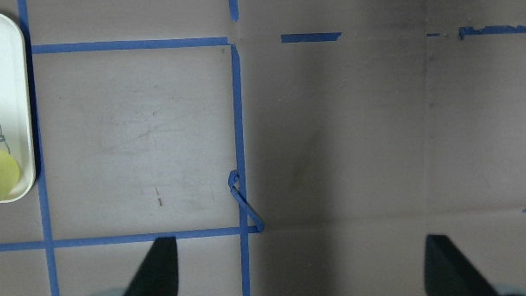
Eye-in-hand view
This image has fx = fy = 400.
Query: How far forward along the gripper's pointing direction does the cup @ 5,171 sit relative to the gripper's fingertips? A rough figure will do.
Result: Around 0.29 metres to go.
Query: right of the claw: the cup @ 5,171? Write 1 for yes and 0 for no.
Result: 0
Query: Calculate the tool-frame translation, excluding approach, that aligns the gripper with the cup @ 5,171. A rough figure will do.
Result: It's 0.31 metres left and 0.06 metres down.
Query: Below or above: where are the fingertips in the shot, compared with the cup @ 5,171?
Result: The fingertips appear below the cup @ 5,171 in the shot.
